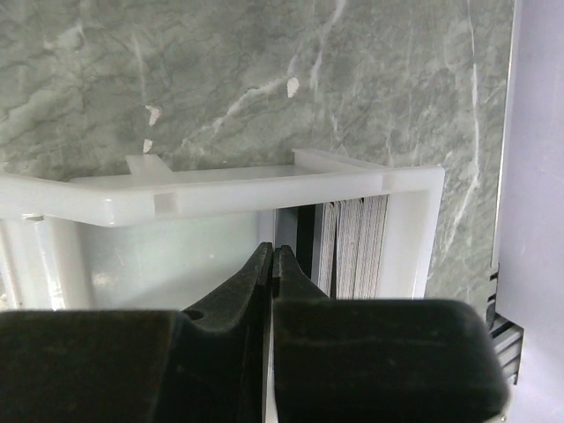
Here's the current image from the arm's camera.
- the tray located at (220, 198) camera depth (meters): 0.11
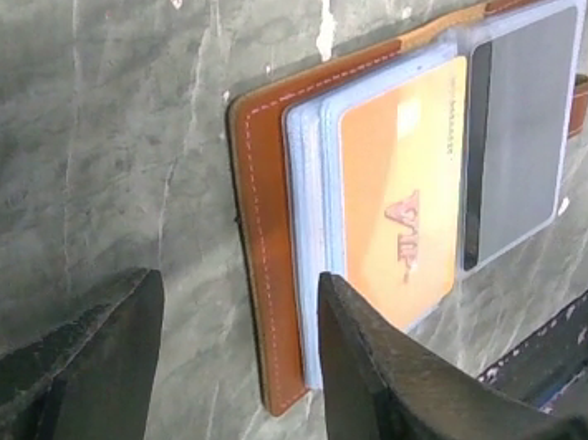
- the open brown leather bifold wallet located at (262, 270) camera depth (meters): 0.17
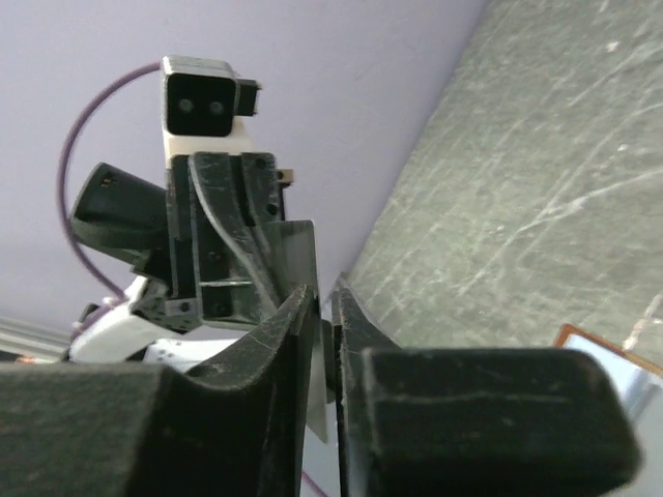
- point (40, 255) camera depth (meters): 0.68
